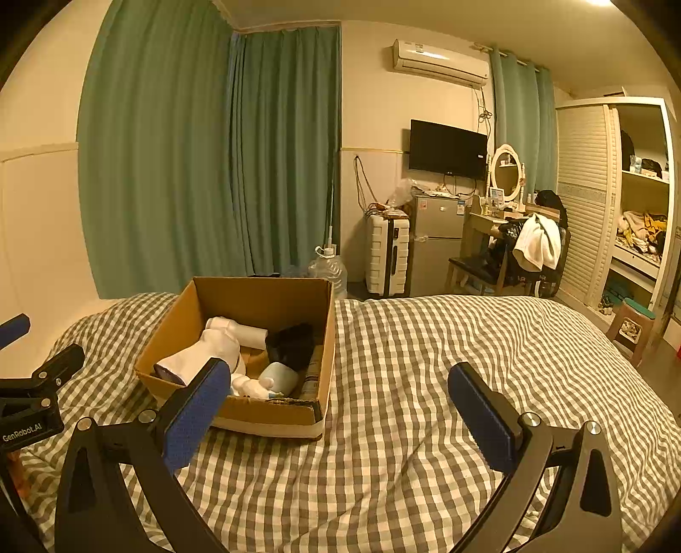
The depth of the white tube located at 236,330 is 0.38 meters.
From the viewpoint of this photo, the pale blue bottle located at 279,377 is 0.32 meters away.
Pixel 359,92 has a depth from the camera of 1.77 meters.
The camera is separated from pixel 392,229 by 1.80 meters.
The depth of pixel 475,217 is 1.94 meters.
A string stretched from pixel 442,89 to the white tube located at 236,330 would measure 2.48 meters.
